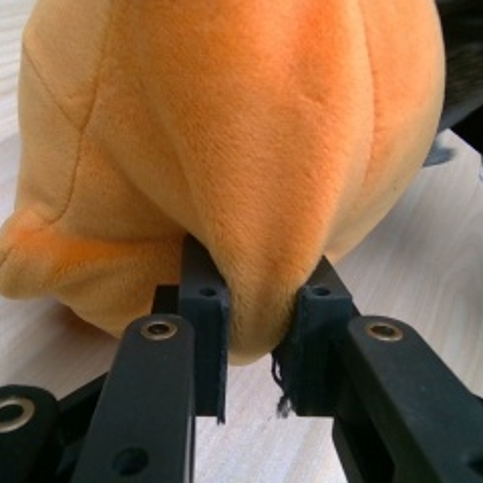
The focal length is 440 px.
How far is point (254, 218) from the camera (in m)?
0.078
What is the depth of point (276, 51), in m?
0.070
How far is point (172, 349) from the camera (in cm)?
6.7
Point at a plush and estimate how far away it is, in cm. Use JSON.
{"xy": [230, 117], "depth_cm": 7.2}
